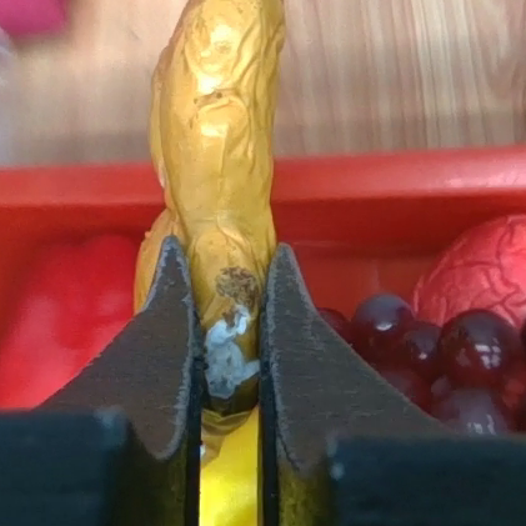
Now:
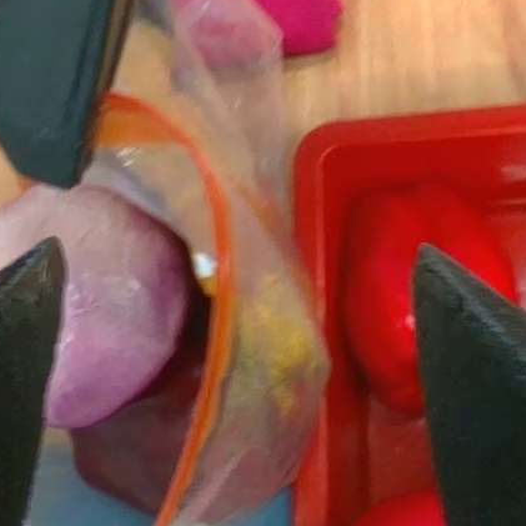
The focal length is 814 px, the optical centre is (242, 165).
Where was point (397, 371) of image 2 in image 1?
hidden
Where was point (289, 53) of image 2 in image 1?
[14, 32]
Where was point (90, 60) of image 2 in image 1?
moved
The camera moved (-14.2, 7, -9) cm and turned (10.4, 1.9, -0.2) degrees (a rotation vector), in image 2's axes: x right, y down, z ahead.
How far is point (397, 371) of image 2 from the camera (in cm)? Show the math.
Match in image 1: hidden, so can't triangulate
Depth ~ 32.9 cm
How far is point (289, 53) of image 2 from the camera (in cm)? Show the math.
Match in image 1: (14, 32)
Lens distortion: small
Corrected for the turn = (14, 32) rotated by (-10.4, -1.9, 0.2) degrees = (-12, 180)
Disparity in x = -12 - 289 = -301 px
Pixels from centre = -12 - 242 = -254 px
Depth = (focal length * move right - pixels from centre * move ahead) / disparity = (814 * (-14.2) - (-254) * (-9)) / (-301) = (-11558.8 - 2286) / (-301) = -13844.8 / (-301) = 46.0 cm
